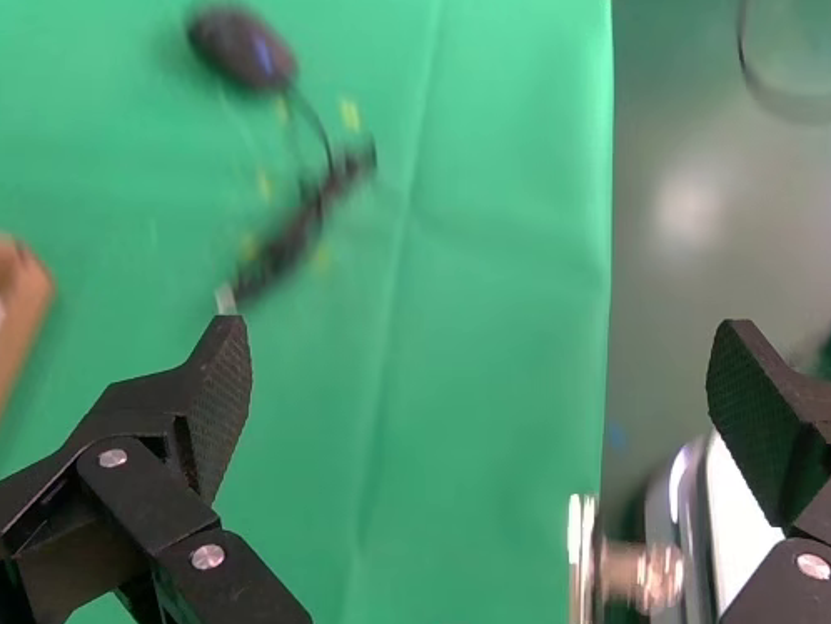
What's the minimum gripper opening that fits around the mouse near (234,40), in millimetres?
60 mm.
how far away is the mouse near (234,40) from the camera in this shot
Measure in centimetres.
61.0 cm.
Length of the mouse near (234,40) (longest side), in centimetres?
10.2 cm.
